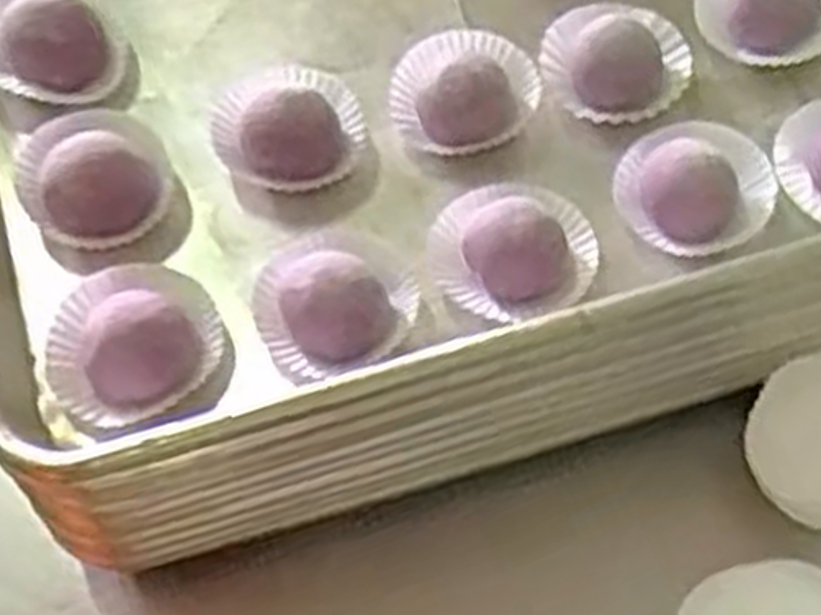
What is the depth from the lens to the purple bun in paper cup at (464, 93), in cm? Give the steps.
Opposite edges: (387, 94), (540, 93)
Real size across the line of sight ~ 6.0 cm
Apparent size = sqrt((540 - 387)**2 + (94 - 93)**2) = 153 px
Focal length ~ 1290 px
Depth = focal length * real size / apparent size = 1290 * 6.0 / 153 = 50.6 cm
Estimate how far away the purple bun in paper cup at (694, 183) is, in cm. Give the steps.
Opposite edges: (611, 190), (777, 190)
Real size across the line of sight ~ 6.3 cm
Apparent size = 777 - 611 = 166 px
Depth = focal length * real size / apparent size = 1290 * 6.3 / 166 = 49.0 cm
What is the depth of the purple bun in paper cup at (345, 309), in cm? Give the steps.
Opposite edges: (251, 308), (419, 308)
Real size across the line of sight ~ 6.0 cm
Apparent size = 419 - 251 = 168 px
Depth = focal length * real size / apparent size = 1290 * 6.0 / 168 = 46.1 cm
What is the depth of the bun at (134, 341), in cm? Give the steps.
Opposite edges: (41, 351), (230, 351)
Real size across the line of sight ~ 6.6 cm
Apparent size = 230 - 41 = 189 px
Depth = focal length * real size / apparent size = 1290 * 6.6 / 189 = 45.0 cm
